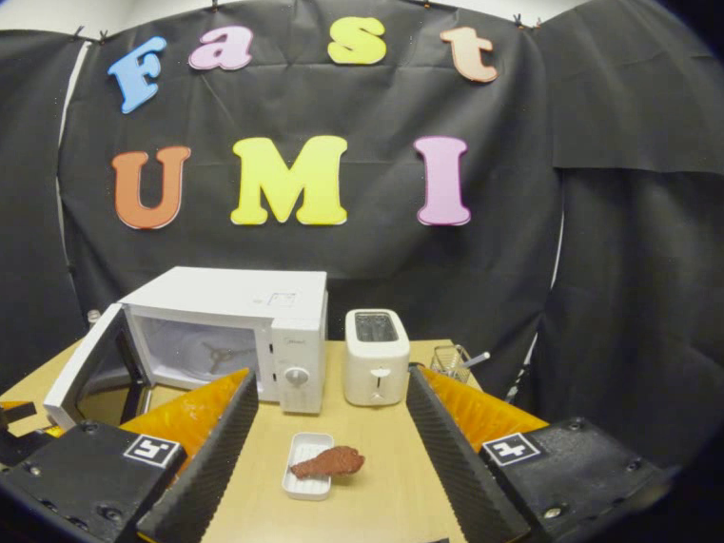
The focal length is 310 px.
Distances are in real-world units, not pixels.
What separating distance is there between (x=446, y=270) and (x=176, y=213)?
0.904 metres

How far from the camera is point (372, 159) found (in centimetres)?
86.8

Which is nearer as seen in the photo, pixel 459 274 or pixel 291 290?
pixel 291 290

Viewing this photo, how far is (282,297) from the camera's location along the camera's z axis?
57.6 centimetres

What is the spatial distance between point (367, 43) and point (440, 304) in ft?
3.398

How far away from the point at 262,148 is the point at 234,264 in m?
0.431

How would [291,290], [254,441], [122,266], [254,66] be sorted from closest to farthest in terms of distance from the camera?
1. [254,441]
2. [291,290]
3. [254,66]
4. [122,266]

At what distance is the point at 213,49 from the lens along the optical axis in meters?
0.673

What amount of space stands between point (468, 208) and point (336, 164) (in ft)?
1.441

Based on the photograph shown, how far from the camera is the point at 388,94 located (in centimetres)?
80.9

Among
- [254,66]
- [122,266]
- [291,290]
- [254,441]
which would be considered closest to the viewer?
[254,441]

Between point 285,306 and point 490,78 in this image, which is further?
point 490,78

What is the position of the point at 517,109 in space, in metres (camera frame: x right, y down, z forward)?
(0.559, -0.608, 0.799)

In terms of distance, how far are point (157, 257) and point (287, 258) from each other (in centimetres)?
47.1

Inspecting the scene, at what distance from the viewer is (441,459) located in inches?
3.61

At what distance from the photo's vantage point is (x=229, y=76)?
72.5cm

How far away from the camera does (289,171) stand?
86.5 cm

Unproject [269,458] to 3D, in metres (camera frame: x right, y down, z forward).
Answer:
(-0.146, 0.377, 0.417)

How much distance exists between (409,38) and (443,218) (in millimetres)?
740

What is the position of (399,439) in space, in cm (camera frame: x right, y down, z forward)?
(8.2, 36.2, 49.2)

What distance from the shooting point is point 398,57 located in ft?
2.508

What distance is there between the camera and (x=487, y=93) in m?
0.786
